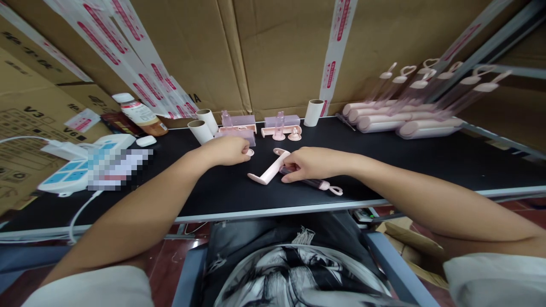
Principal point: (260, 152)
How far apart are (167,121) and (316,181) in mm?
544

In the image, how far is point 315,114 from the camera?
1.360 ft

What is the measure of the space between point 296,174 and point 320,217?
0.307m

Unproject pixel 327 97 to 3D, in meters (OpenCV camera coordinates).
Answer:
(0.218, -0.240, 0.442)

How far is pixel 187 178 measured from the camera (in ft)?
0.718

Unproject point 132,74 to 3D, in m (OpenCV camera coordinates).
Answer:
(-0.326, -0.259, 0.342)

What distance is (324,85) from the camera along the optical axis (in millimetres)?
410

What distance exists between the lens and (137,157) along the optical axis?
369mm

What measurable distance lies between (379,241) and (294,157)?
0.410 meters

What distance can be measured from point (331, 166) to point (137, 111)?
51.6 cm

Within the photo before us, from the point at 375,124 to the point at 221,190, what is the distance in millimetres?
475

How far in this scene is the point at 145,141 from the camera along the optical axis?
1.374 ft

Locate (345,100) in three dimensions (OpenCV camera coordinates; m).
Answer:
(0.285, -0.233, 0.457)

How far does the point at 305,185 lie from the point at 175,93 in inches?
18.77

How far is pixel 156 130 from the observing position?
0.434m

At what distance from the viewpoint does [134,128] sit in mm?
444

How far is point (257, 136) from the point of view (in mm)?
422

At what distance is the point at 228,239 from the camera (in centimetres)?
39.6
